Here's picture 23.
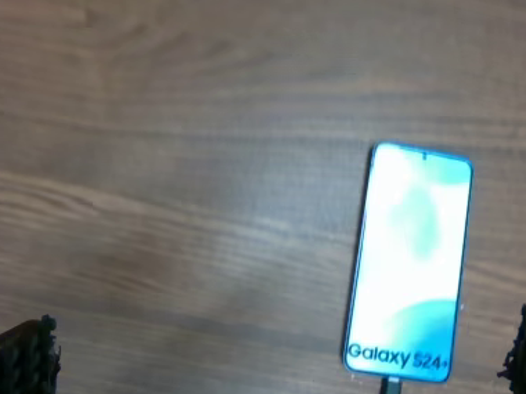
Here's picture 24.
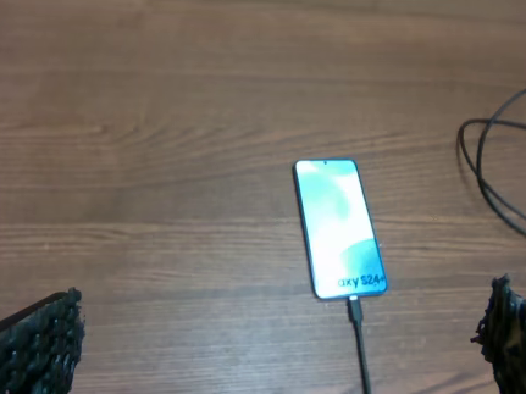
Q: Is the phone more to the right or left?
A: right
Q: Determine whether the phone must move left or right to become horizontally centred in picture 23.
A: left
